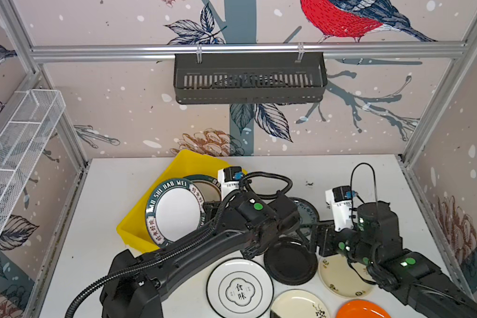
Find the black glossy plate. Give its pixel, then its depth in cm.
(290, 260), 96.5 cm
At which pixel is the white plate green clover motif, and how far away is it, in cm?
(239, 289), 92.0 cm
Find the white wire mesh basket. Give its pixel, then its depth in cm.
(16, 137), 87.2 cm
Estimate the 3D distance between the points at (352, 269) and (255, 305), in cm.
29.1
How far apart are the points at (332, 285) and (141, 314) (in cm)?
62.2
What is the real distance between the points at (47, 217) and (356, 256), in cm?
98.1
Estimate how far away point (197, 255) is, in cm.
51.0
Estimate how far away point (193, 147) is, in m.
1.266
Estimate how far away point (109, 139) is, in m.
1.231
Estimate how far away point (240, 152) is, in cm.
128.2
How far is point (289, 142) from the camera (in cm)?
125.1
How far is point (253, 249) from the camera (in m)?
0.633
